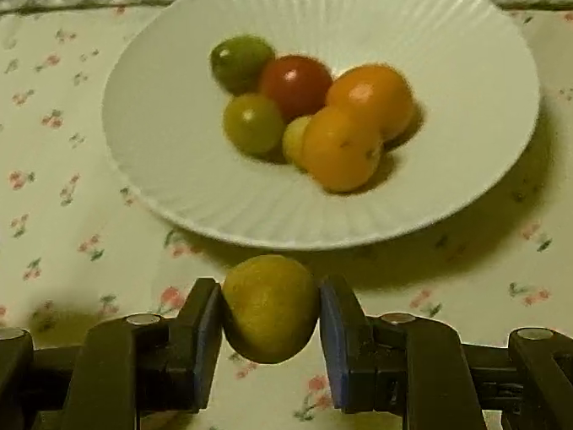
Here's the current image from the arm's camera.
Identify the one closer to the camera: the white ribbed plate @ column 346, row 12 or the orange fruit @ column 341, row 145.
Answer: orange fruit
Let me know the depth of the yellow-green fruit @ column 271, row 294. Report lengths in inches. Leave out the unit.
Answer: 4.8
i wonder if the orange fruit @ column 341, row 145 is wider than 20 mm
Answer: yep
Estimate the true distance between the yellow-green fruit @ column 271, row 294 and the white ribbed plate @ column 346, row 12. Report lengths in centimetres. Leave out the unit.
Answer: 26.2
